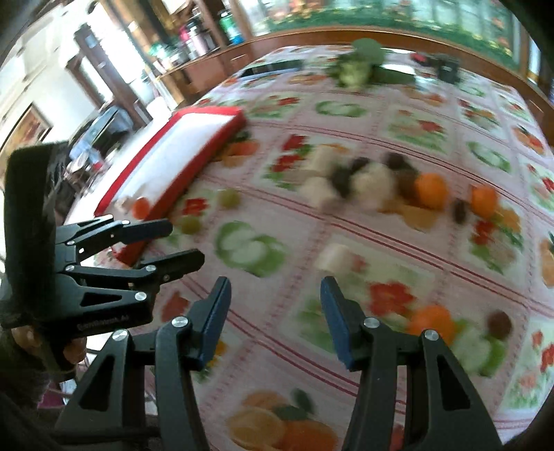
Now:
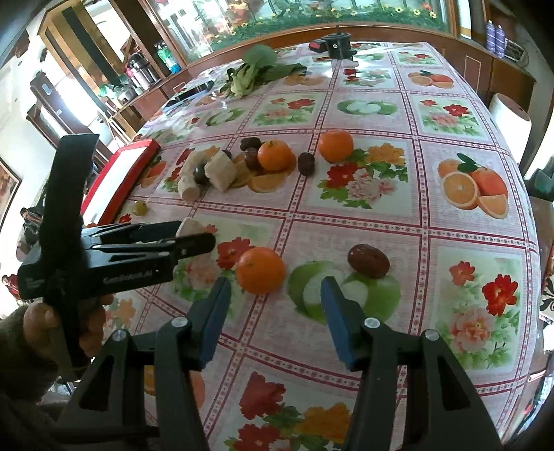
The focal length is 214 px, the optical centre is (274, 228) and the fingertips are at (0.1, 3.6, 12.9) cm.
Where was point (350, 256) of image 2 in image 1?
[487, 318]
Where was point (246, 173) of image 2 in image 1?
[394, 197]
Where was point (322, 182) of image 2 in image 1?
[472, 236]
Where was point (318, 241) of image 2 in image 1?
[467, 299]
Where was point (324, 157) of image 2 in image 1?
[475, 210]
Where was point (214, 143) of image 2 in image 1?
[338, 140]
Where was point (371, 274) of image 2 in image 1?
[496, 335]
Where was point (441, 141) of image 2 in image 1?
[540, 216]
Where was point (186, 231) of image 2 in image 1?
[336, 260]
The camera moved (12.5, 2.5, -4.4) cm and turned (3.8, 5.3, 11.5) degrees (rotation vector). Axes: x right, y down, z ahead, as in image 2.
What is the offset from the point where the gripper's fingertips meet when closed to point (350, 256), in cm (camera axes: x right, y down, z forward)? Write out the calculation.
Match in image 1: (487, 318)
Lens distortion: too large to triangulate
Estimated depth ≈ 14.6 cm
Right of the camera ≈ 5.4 cm
Down from the camera ≈ 2.0 cm
From the fingertips = (right, down, depth) - fingertips = (5.4, 2.0, 14.6) - (0.1, 3.6, 12.9) = (5.3, -1.6, 1.7) cm
If I closed now, would that point be between the fingertips? no
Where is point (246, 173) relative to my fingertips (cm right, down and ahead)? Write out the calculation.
Match in image 1: (394, 197)
Lens distortion: too large to triangulate
Estimated depth ≈ 24.0 cm
Right of the camera ≈ -3.3 cm
Down from the camera ≈ -6.4 cm
From the fingertips = (right, down, depth) - fingertips = (-3.3, -6.4, 24.0) - (0.1, 3.6, 12.9) = (-3.4, -10.0, 11.1) cm
If I closed now, would that point be between the fingertips? no
